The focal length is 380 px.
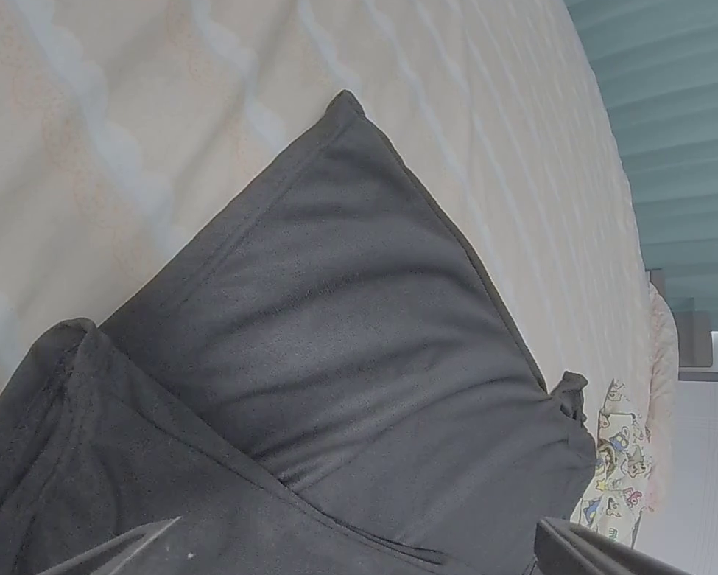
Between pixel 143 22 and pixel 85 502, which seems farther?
pixel 143 22

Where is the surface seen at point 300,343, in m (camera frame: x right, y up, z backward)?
(-0.029, -0.027, -0.184)

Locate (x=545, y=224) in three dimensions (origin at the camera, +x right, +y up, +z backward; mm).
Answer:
(231, 83, -454)

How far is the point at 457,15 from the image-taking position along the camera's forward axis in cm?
36.4

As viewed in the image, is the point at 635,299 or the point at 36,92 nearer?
the point at 36,92

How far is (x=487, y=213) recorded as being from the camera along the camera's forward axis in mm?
345

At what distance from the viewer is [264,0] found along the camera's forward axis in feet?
0.637

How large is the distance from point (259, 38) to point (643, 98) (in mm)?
1557

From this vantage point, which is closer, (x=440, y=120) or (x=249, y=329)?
(x=249, y=329)

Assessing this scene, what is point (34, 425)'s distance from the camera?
3.98 inches

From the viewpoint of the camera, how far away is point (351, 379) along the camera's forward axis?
203 millimetres

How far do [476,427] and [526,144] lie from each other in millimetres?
346

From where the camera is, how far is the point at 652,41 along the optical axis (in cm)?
101.4

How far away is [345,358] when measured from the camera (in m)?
0.202

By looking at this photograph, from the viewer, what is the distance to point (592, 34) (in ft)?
3.678

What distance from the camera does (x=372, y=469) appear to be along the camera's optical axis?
21.0 cm

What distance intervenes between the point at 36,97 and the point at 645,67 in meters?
1.651

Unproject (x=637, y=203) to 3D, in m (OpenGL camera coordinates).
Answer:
(1.168, 0.386, -1.409)

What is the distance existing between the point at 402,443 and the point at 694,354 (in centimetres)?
189.3

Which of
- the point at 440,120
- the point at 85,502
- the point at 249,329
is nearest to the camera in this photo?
the point at 85,502

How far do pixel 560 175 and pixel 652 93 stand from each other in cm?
110.2

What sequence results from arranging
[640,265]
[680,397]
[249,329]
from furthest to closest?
[680,397] > [640,265] > [249,329]

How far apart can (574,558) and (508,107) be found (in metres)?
0.465
